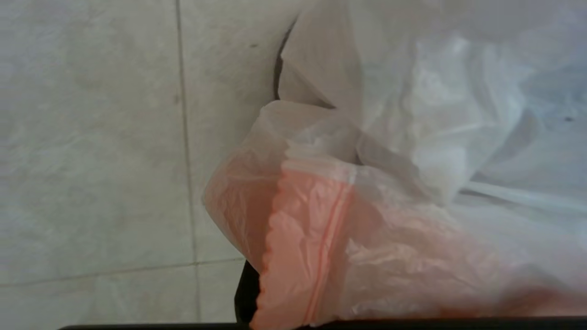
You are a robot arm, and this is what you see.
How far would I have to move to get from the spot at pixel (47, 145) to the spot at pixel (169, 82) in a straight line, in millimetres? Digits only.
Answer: 137
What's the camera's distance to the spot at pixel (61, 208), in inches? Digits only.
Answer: 12
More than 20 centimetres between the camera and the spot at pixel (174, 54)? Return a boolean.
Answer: true
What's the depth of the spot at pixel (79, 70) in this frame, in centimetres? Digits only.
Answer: 29
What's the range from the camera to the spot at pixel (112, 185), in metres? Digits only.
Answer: 0.32
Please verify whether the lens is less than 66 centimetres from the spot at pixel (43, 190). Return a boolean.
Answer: true
